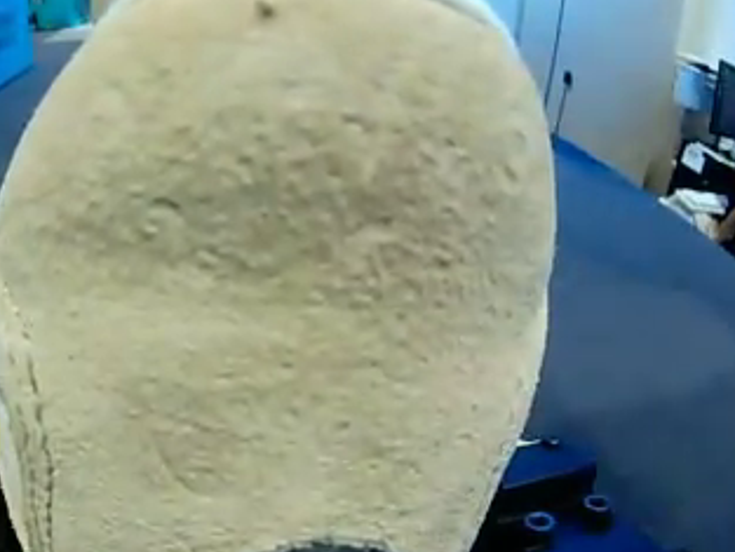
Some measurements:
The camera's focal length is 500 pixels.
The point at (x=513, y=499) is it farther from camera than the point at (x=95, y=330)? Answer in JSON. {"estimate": true}
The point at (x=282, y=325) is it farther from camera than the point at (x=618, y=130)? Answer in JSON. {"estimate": false}
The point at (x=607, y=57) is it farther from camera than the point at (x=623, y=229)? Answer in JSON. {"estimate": true}
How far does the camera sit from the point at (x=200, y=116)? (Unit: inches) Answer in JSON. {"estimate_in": 1.7}
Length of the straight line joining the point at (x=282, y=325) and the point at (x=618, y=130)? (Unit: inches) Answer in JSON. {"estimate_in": 116.1}
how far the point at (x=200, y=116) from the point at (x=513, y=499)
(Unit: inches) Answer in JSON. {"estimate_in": 3.0}
